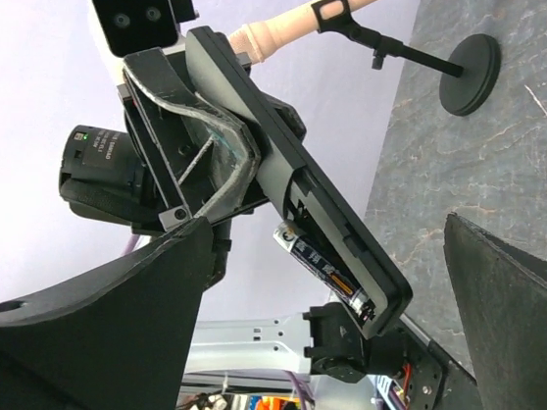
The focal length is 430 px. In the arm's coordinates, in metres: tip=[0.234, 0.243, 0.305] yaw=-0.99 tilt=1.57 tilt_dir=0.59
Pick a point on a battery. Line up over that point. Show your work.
Battery: pixel (293, 239)
Going straight down, the gripper lands at: (326, 225)
Error right in the image ≈ -0.013 m
Error up in the image ≈ -0.001 m
Image right, in the arm's axes = (cos(yaw), sin(yaw)) = (cos(-0.99), sin(-0.99)) = (0.549, -0.836)
Image up, in the arm's axes = (-sin(yaw), cos(yaw)) = (0.836, 0.549)
Move = error right × image right + error up × image up = -0.013 × (0.549, -0.836) + (-0.001) × (0.836, 0.549) = (-0.008, 0.010) m
Goal = tip + move = (0.234, 0.243) + (-0.008, 0.010) = (0.226, 0.253) m
Distance to move = √((-0.008)² + 0.010²) = 0.013 m
Lined up already (within 0.02 m)? 0.013 < 0.02, so yes
